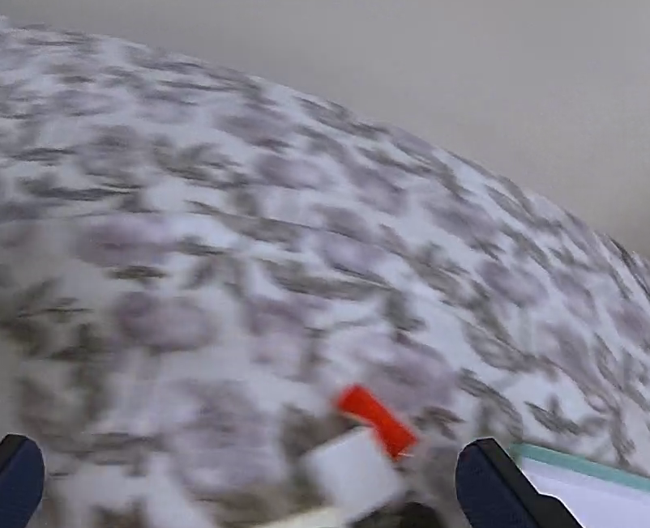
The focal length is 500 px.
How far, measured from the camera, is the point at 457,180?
19.08 inches

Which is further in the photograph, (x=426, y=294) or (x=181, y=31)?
(x=181, y=31)

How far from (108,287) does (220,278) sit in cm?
7.5

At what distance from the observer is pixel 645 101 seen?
44.3 cm

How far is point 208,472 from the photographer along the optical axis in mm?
241

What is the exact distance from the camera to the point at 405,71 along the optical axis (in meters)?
0.491

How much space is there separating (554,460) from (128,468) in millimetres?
256

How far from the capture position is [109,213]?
33.4 cm

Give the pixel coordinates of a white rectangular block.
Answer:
(355, 470)

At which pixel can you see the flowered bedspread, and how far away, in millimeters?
(9, 240), 294 millimeters

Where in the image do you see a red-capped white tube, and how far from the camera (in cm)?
(371, 418), 26.7 cm

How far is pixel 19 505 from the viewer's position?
0.080 m

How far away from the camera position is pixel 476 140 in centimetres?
51.7

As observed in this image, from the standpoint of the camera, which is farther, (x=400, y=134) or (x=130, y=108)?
(x=400, y=134)

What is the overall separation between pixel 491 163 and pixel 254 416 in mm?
396

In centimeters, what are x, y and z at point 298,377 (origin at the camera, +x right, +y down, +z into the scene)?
(-1.5, 6.8, 29.5)

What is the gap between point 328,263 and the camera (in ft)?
1.178

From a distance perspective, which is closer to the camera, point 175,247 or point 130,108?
point 175,247

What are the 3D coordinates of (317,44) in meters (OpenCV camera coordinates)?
(-0.002, -0.232, 0.492)

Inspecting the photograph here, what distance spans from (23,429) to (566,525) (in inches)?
10.05
